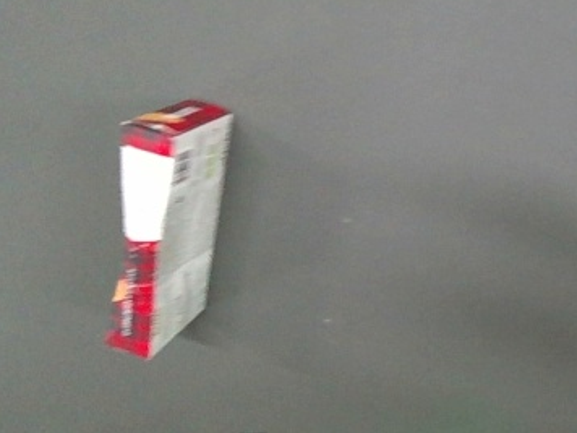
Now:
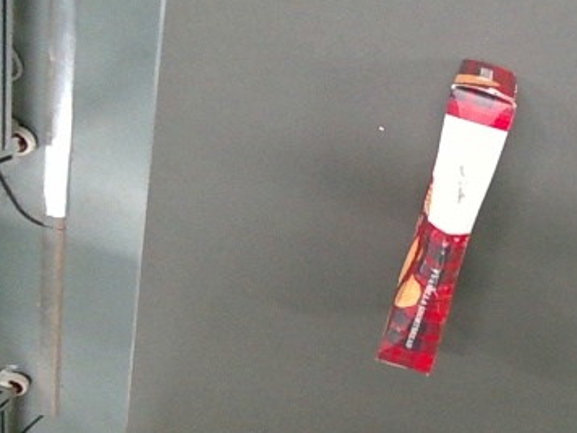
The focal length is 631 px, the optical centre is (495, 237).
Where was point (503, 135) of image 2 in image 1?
[175, 161]
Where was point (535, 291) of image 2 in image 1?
[279, 295]
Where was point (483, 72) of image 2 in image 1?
[184, 110]
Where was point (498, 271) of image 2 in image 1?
[246, 277]
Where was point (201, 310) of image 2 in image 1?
[8, 308]
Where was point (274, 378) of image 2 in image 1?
[76, 369]
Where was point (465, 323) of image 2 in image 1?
[226, 323]
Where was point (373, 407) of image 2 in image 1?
[161, 397]
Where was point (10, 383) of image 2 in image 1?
out of view
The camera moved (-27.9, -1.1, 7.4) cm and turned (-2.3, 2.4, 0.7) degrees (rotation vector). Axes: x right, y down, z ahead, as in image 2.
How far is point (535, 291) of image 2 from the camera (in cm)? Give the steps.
In image 1: (279, 295)
Lens distortion: small
Corrected for the turn = (279, 295) rotated by (2.3, -2.4, -0.7) degrees = (250, 273)
Disparity in x = 250 − 535 = -285 px
Pixels from centre = 250 − 495 = -245 px
Depth = (focal length × move right − pixels from centre × move ahead) ÷ disparity = (631 × (-27.9) − (-245) × 7.4) ÷ (-285) = (-17604.9 − (-1813)) ÷ (-285) = -15791.9 ÷ (-285) = 55.4 cm
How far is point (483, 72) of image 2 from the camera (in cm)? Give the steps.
In image 1: (184, 110)
Lens distortion: small
Corrected for the turn = (184, 110) rotated by (2.3, -2.4, -0.7) degrees = (146, 84)
Disparity in x = 146 − 483 = -337 px
Pixels from centre = 146 − 495 = -349 px
Depth = (focal length × move right − pixels from centre × move ahead) ÷ disparity = (631 × (-27.9) − (-349) × 7.4) ÷ (-337) = (-17604.9 − (-2582.6)) ÷ (-337) = -15022.3 ÷ (-337) = 44.6 cm
